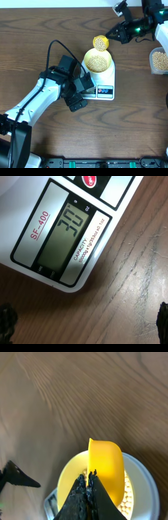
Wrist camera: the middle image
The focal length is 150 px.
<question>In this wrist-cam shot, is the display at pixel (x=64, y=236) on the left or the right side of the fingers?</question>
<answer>left</answer>
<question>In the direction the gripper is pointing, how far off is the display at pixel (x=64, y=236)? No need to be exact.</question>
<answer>2 in</answer>
